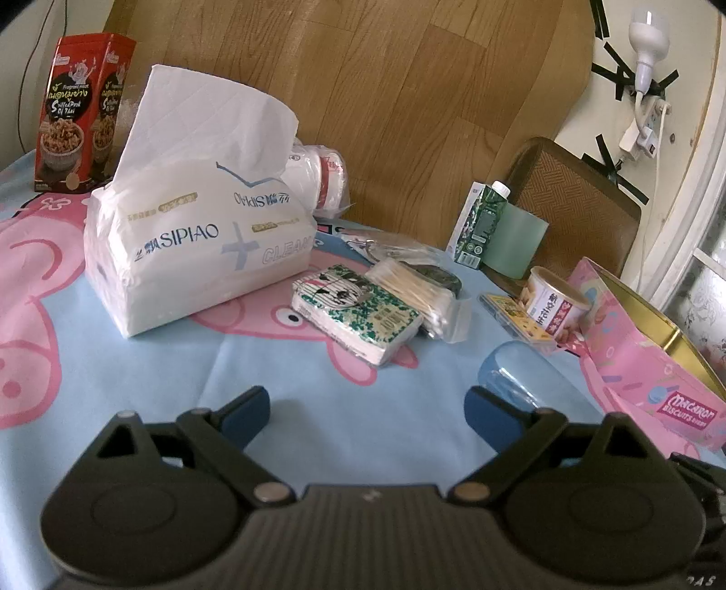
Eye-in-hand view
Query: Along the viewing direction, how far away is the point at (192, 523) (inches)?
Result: 1.8in.
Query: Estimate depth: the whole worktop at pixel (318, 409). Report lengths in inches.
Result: 6.4in.
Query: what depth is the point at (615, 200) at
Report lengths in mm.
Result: 481mm.
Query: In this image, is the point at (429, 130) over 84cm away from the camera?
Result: No.
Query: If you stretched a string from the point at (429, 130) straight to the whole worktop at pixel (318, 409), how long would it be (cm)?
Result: 41.6cm.
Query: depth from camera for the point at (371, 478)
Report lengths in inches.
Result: 5.4in.
